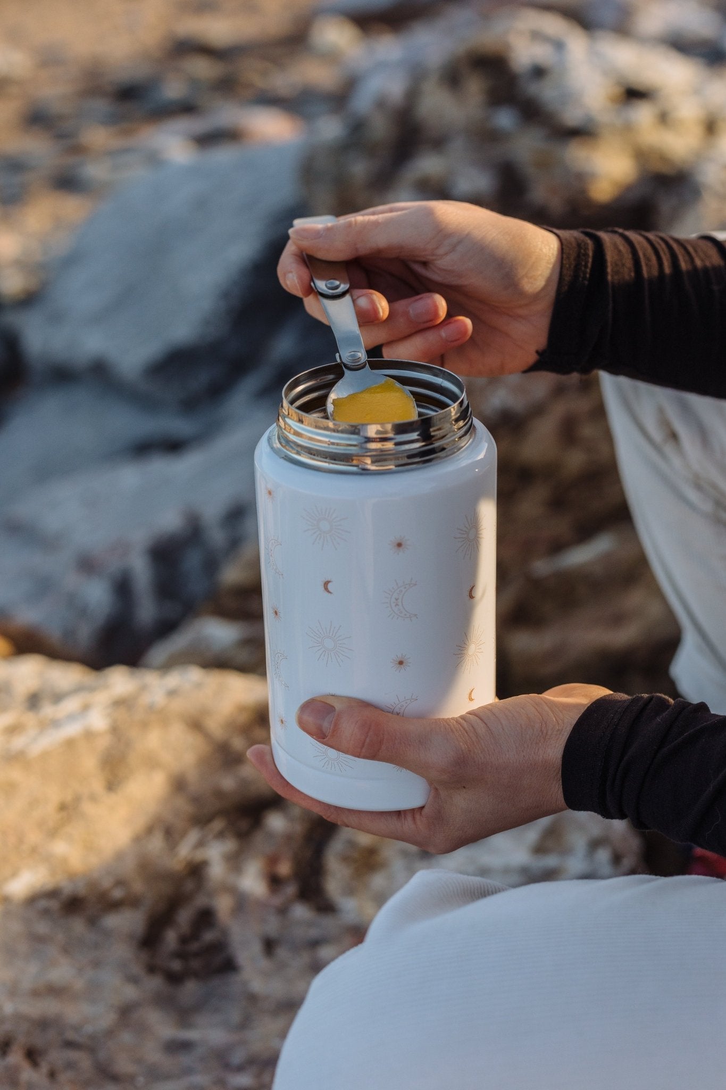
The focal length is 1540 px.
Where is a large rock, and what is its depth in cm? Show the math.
Position in the image: (172, 277)
Opposite edges: (43, 375), (300, 148)
Apparent span = √((300 - 43)² + (375 - 148)²) = 343 px
True span ≈ 39.9 cm
Distance = focal length · true span / apparent span = 1540 · 39.9 / 343 = 179.1 cm
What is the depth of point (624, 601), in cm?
104.3
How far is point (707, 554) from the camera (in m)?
0.806
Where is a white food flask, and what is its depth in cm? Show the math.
Position in the image: (376, 572)
Opposite edges: (359, 808), (389, 360)
Apparent span = √((389 - 359)² + (808 - 360)²) = 449 px
True span ≈ 18.1 cm
Distance = focal length · true span / apparent span = 1540 · 18.1 / 449 = 62.1 cm
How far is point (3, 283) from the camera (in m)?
2.036
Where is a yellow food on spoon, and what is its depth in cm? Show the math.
Position in the image: (376, 404)
Opposite edges: (333, 410), (414, 401)
Apparent span = √((414 - 333)² + (410 - 401)²) = 81 px
True span ≈ 3.3 cm
Distance = focal length · true span / apparent span = 1540 · 3.3 / 81 = 62.7 cm
